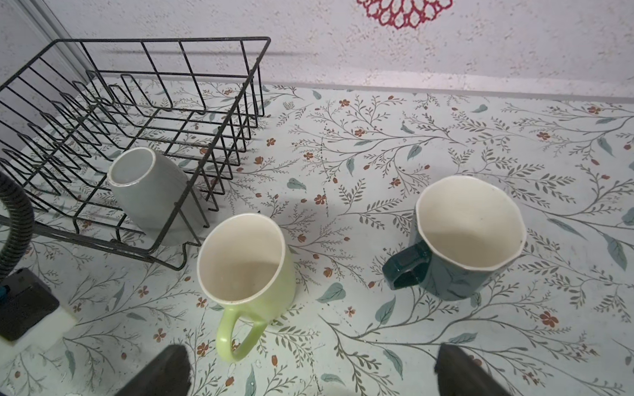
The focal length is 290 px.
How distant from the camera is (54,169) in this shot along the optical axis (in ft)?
1.704

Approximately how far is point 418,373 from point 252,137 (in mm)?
394

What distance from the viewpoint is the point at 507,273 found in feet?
1.052

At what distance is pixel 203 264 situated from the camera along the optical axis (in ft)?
0.865

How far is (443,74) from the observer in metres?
0.512

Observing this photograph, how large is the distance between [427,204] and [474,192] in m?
0.042

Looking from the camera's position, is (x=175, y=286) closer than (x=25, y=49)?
Yes

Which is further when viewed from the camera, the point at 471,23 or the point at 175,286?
the point at 471,23

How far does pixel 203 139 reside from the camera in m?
0.506

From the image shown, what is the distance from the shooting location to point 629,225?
1.088 feet

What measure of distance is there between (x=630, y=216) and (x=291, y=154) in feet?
1.413

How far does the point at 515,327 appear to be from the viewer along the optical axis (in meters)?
0.291

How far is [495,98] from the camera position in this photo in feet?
1.534

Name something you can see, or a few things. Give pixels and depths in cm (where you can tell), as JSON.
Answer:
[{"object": "yellow-green mug", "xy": [245, 265], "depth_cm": 32.6}, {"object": "grey mug", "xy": [147, 190], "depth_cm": 29.9}, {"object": "black dish rack", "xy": [155, 41]}, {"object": "dark teal mug", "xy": [468, 237], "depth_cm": 27.7}]

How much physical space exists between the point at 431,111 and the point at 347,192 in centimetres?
20.1

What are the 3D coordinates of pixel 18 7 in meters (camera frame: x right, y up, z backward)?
(-0.612, 0.366, -0.581)

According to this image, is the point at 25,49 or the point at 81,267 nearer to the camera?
the point at 81,267

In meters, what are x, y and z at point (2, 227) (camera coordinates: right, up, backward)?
(-0.508, -0.045, -0.459)
